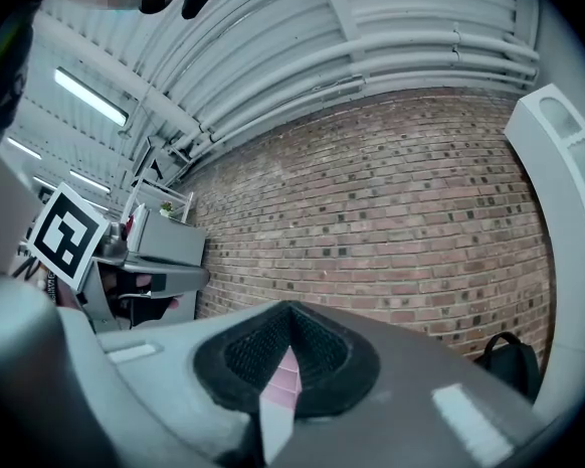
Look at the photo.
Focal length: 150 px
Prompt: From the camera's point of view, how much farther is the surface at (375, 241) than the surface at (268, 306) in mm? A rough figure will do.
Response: About 557 millimetres.

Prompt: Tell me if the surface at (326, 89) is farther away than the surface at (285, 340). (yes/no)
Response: Yes.

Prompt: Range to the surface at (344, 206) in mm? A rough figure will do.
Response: 767 millimetres, roughly.

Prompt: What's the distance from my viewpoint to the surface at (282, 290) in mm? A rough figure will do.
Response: It's 801 millimetres away.

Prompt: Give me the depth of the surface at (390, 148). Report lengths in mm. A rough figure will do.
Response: The depth is 716 millimetres.

